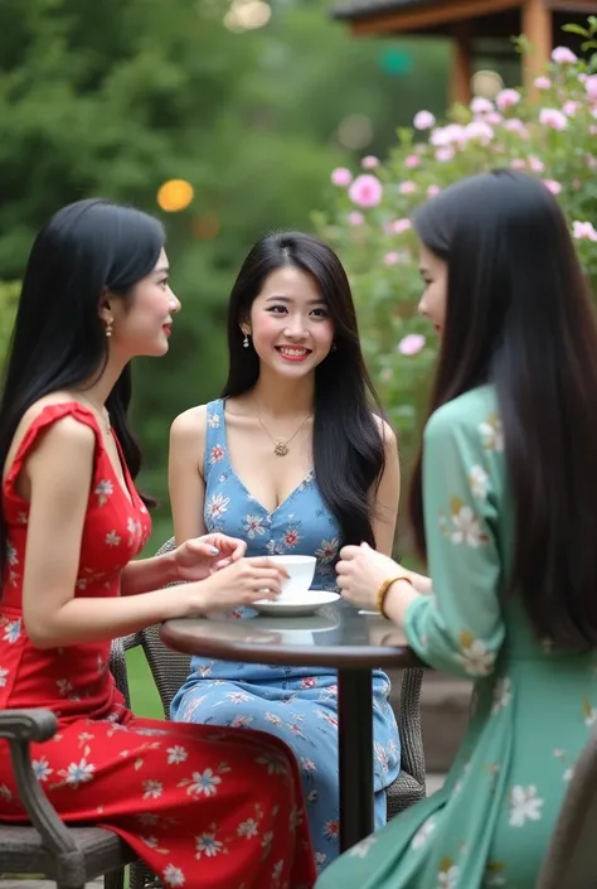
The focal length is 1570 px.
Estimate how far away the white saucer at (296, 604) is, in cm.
285.7
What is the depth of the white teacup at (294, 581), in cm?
286.5
